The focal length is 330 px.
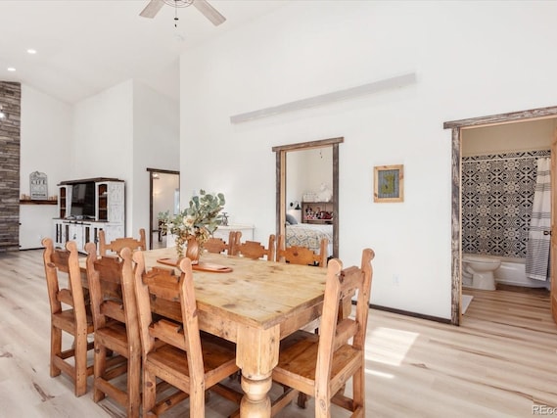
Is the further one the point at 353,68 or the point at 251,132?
the point at 251,132

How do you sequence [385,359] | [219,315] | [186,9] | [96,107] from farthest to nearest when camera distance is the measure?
[96,107], [186,9], [385,359], [219,315]

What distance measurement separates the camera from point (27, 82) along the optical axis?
808 centimetres

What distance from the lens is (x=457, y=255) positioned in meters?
3.28

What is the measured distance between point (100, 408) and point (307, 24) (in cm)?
463

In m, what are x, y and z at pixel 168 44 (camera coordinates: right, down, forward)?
(-1.94, -2.92, 5.80)

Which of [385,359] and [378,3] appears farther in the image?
[378,3]

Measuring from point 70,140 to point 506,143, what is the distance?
402 inches

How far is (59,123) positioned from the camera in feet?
28.9

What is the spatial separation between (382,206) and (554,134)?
6.76 ft

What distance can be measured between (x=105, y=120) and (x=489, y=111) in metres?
7.98

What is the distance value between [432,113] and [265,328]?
3.08m

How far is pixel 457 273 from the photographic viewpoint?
3289 millimetres

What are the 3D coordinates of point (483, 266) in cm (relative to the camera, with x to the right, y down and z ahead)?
(295, 83, 467)

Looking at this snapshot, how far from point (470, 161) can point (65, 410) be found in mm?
6120

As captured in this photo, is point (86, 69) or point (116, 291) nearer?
point (116, 291)

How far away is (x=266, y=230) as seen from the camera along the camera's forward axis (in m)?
4.83

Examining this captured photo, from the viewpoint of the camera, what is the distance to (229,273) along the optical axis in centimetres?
214

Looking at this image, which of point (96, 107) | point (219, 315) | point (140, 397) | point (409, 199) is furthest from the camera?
point (96, 107)

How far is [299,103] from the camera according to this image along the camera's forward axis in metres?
4.33

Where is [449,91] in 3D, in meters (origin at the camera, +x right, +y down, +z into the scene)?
(1.77, -1.21, 3.34)

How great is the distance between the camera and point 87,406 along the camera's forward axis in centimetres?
200

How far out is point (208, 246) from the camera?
3037 millimetres
